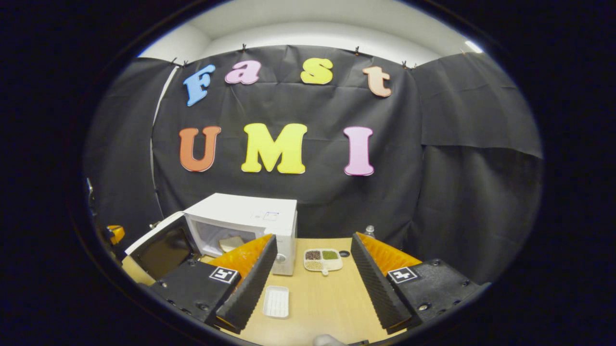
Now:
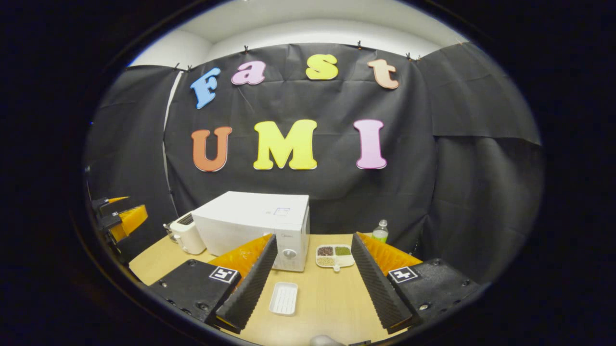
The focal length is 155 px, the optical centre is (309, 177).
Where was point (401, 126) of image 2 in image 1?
[390, 134]
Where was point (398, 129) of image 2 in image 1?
[387, 137]
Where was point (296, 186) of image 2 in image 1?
[283, 190]
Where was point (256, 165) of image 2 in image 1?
[244, 167]
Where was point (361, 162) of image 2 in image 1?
[349, 169]
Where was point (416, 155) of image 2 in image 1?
[402, 163]
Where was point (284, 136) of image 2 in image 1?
[273, 139]
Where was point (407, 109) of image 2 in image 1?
[397, 118]
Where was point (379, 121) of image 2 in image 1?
[369, 128]
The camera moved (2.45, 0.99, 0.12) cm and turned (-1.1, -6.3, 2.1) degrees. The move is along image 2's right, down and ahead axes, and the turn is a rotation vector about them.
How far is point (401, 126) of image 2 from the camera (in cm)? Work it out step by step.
In image 1: (390, 134)
Lens distortion: too large to triangulate
Depth by eye ≈ 71.1 cm
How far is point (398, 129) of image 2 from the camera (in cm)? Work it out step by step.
In image 1: (387, 137)
Lens distortion: too large to triangulate
Depth by eye ≈ 71.7 cm
